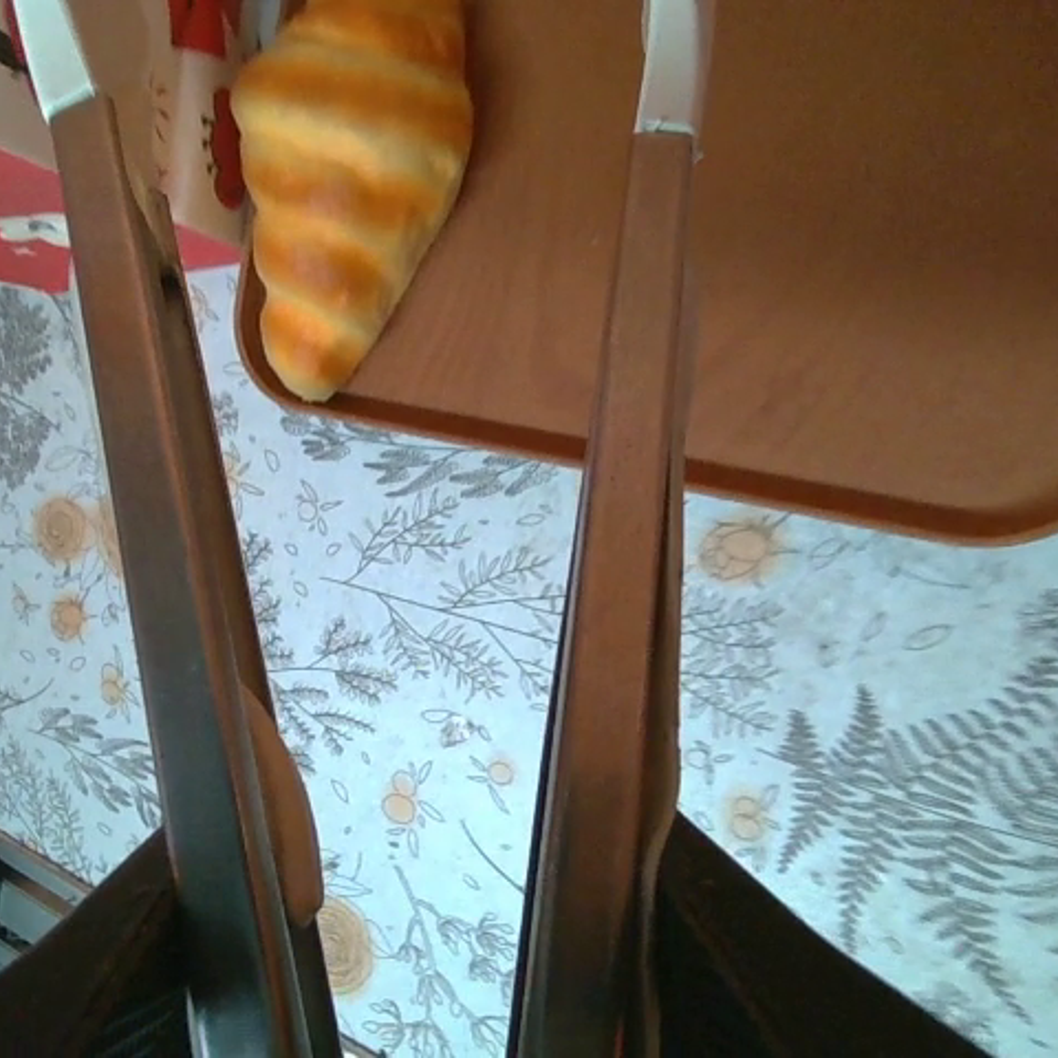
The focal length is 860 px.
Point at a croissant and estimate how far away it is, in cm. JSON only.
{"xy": [344, 179], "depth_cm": 25.4}
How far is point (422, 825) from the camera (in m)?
0.30
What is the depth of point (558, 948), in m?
0.07
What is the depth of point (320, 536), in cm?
31.5
